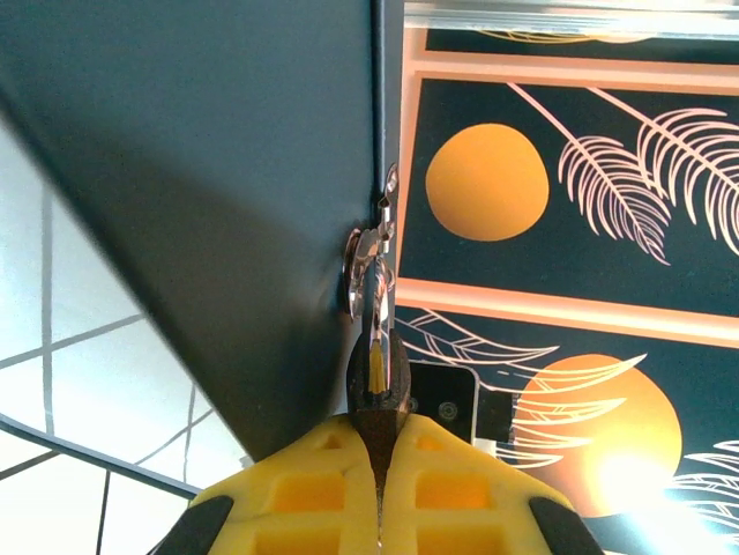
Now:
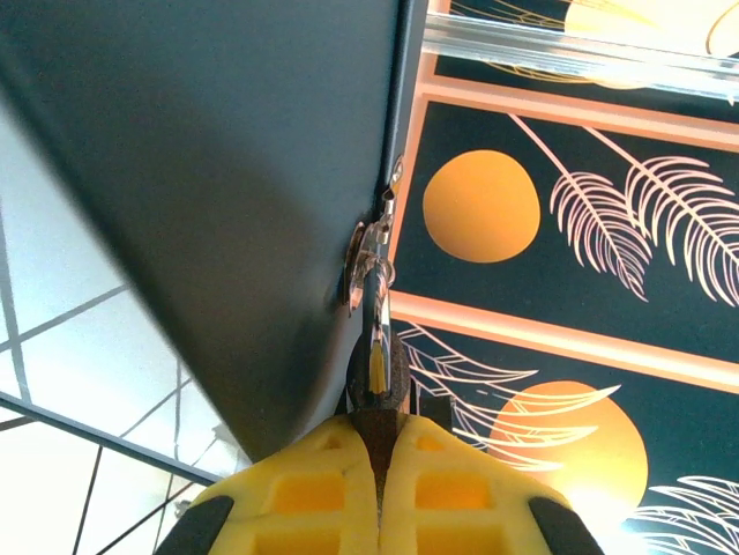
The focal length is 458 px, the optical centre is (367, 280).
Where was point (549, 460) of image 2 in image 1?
[577, 436]
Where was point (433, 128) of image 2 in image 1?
[430, 107]
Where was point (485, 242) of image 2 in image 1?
[494, 219]
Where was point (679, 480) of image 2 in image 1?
[715, 446]
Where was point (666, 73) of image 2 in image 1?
[674, 19]
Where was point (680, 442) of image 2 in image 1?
[714, 407]
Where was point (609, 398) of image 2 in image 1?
[635, 368]
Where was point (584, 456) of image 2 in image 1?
[614, 429]
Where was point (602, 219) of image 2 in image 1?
[614, 183]
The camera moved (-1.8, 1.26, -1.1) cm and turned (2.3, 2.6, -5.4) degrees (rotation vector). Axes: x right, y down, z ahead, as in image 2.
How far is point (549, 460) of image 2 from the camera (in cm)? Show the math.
Match in image 1: (577, 436)
Lens distortion: small
Corrected for the turn = (577, 436) rotated by (-2.3, -2.6, 5.4) degrees = (539, 472)
Shift in y = 472 - 460 = 12 px
Pixels from centre = 472 - 280 = 192 px
Depth = (focal length * move down - pixels from centre * move ahead) / shift = (458 * 1.26 - 192 * (-1.1)) / 12 = (577.08 - (-211.2)) / 12 = 788.28 / 12 = 65.7 cm
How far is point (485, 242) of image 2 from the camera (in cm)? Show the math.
Match in image 1: (494, 219)
Lens distortion: small
Corrected for the turn = (494, 219) rotated by (-2.3, -2.6, 5.4) degrees = (476, 249)
Shift in x = 476 - 485 = -9 px, too small to triangulate
Estimated depth ≈ 69.6 cm
